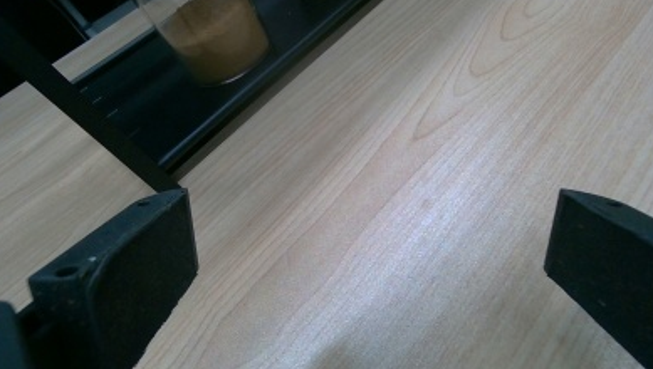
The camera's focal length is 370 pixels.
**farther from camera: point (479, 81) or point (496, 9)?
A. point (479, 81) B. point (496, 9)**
B

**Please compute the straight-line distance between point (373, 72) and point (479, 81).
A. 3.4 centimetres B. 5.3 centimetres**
B

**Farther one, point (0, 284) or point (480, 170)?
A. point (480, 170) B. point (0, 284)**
B

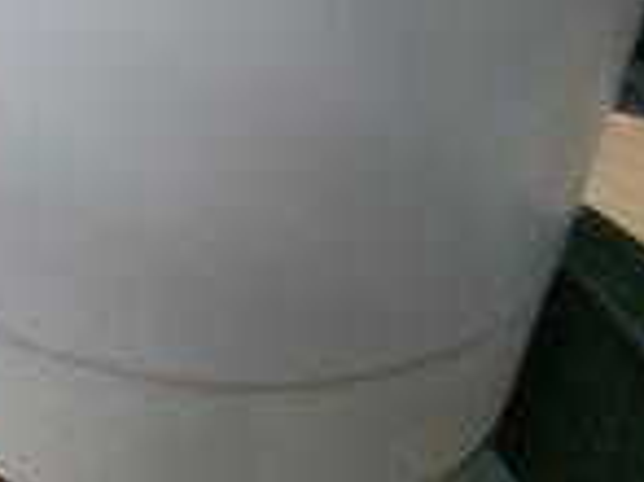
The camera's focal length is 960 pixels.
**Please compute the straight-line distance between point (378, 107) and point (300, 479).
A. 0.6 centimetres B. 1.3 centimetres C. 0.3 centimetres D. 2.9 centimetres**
D

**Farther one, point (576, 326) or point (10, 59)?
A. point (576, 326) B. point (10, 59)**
A

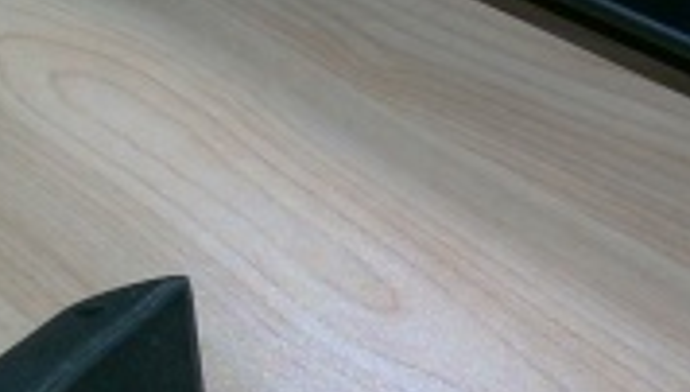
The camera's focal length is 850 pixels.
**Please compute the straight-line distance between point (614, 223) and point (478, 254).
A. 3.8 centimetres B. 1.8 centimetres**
A

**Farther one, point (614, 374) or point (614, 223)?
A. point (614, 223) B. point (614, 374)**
A

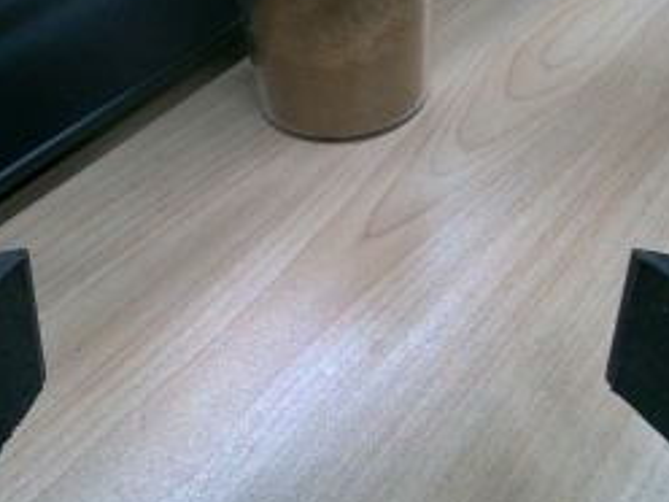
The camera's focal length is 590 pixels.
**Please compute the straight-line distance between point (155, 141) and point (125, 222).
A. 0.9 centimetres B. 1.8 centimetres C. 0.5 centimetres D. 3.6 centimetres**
D

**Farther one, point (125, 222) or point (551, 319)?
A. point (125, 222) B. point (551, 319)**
A

